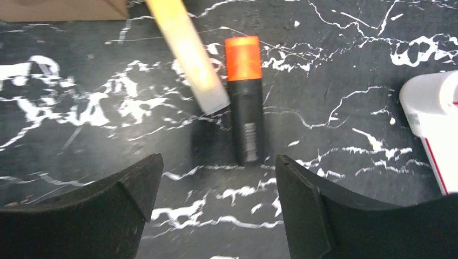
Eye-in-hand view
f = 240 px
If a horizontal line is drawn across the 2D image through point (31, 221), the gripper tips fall above it.
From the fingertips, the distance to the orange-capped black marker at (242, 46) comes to 9 cm.
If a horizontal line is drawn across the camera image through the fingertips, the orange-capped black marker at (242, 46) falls above it.
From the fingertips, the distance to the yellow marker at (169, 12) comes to 11 cm.
